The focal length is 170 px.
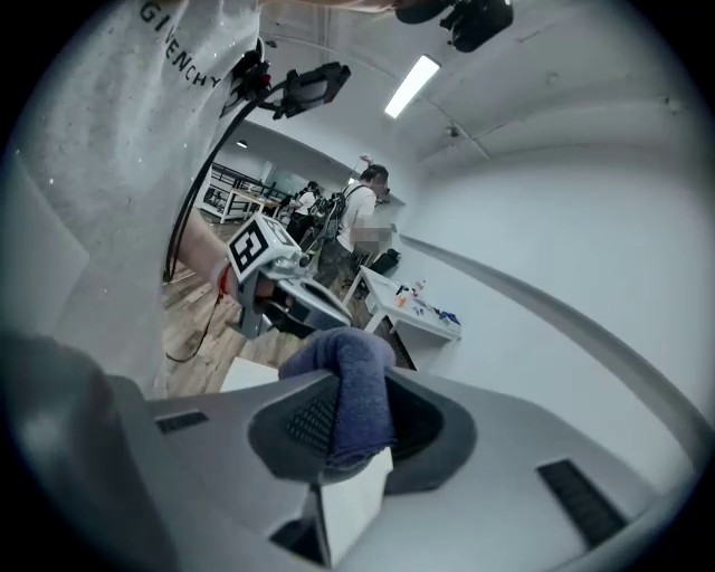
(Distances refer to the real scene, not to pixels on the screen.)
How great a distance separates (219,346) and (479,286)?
7.761ft

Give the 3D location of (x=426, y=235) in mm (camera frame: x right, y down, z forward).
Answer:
(1064, -810, 2661)

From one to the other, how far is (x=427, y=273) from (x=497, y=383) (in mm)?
1720

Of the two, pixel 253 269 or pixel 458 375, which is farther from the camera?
pixel 458 375

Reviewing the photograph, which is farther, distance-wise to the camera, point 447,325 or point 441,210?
point 441,210

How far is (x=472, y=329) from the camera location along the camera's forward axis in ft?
4.78

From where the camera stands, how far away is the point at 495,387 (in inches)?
39.96

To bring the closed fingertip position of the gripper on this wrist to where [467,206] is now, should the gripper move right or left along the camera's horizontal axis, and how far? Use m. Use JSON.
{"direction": "right", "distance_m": 1.454}

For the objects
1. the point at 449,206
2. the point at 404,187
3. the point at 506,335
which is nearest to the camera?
the point at 506,335

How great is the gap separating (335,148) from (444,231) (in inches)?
101.47

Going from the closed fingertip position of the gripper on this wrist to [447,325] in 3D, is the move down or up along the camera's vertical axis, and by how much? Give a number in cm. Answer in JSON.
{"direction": "down", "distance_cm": 36.5}

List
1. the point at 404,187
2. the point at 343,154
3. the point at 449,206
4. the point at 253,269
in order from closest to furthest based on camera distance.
the point at 253,269 < the point at 449,206 < the point at 343,154 < the point at 404,187

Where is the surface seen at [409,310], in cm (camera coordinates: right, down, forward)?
(40.5, 22.9, 141.5)

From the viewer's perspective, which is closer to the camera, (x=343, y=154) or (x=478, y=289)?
(x=478, y=289)

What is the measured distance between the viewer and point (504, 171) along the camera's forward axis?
4.923ft

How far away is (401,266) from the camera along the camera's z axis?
318.9 cm

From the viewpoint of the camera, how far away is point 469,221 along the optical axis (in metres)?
1.88

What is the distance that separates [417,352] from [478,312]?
910 mm

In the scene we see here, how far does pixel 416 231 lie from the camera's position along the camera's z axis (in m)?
2.98

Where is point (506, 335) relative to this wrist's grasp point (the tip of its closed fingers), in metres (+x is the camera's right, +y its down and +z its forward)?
(1.215, 0.385, 1.019)

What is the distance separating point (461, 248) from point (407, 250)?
1.40 m

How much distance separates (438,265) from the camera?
89.36 inches

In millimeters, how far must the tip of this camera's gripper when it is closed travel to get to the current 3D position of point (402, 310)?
1261

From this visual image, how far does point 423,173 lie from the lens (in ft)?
10.64

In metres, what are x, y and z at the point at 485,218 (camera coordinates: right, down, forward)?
(1.442, -0.766, 1.651)

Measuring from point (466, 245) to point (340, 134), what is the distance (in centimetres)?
304.9

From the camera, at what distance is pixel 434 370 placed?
1646 millimetres
